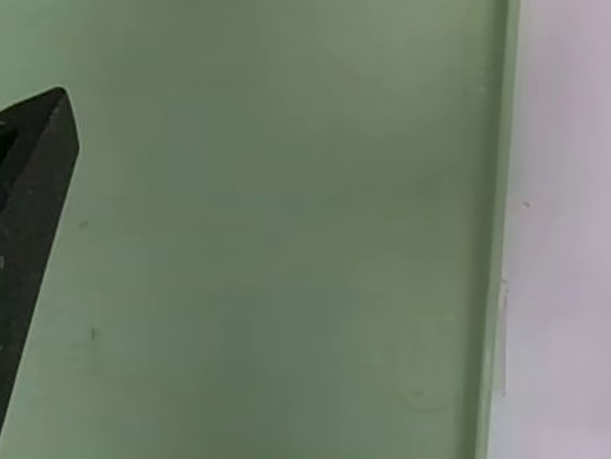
From where this photo was taken, how far away is the point at x=256, y=124? Roughly is fine.
=> 12 inches, roughly.
What's the depth of the point at x=406, y=185 in this frame? Roughly is fine.
=> Somewhere near 11 inches.
Give me the range from the camera to the point at x=239, y=44. Roughly is fine.
=> I'd say 12 inches.
Depth of the point at x=369, y=398 from the viewer? Roughly is fine.
=> 11 inches or so.
Tell me the distance from the viewpoint to the point at x=153, y=311. Roughly is fine.
=> Depth: 11 inches.
what depth is the point at x=599, y=28 at
Roughly is fine.
=> Its depth is about 11 inches.
Camera distance of the point at x=377, y=378? Roughly is fine.
=> Close to 11 inches.
